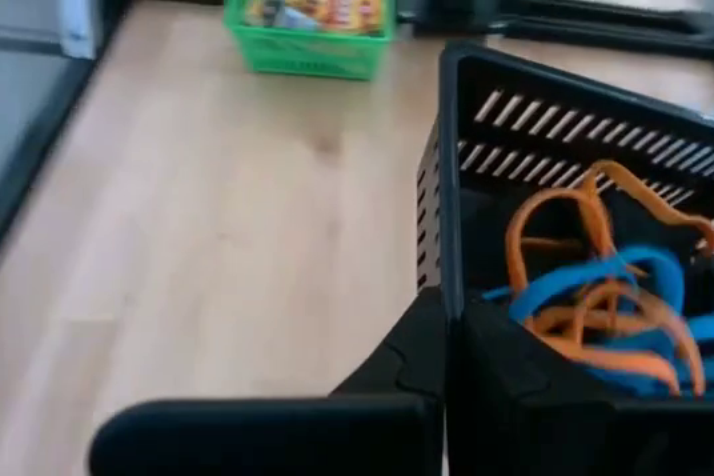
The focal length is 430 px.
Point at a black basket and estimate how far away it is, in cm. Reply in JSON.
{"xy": [533, 122], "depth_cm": 16.6}
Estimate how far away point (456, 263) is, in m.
0.102
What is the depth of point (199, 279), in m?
0.316
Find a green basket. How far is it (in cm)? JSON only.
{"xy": [293, 51], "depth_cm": 41.2}
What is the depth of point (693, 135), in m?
0.175
